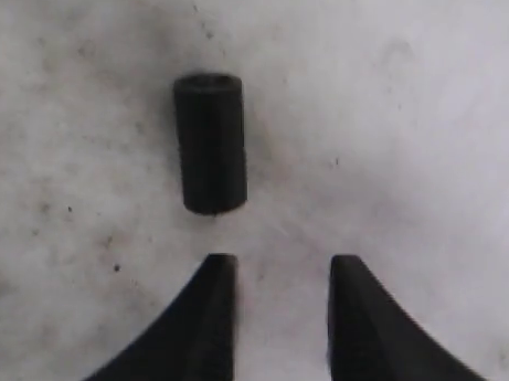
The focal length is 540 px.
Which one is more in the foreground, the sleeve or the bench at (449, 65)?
The sleeve
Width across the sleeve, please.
1.7 centimeters
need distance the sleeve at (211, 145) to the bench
9.6 centimeters
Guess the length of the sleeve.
3.8 centimeters
